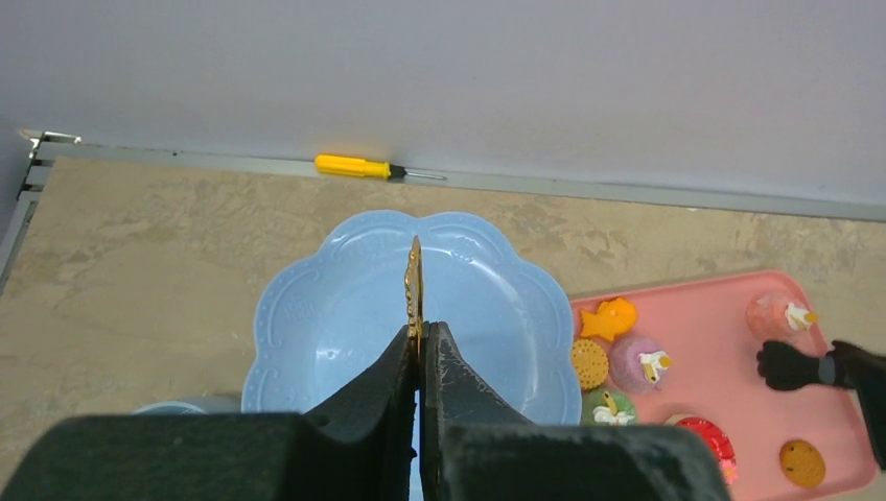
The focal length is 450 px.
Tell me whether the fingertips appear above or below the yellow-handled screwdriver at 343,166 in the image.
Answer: Below
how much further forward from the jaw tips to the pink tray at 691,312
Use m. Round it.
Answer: Approximately 0.19 m
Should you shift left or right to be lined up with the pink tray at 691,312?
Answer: Right
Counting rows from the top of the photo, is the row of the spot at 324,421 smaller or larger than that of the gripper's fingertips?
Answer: Larger
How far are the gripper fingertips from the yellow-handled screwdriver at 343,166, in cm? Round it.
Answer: Approximately 39 cm
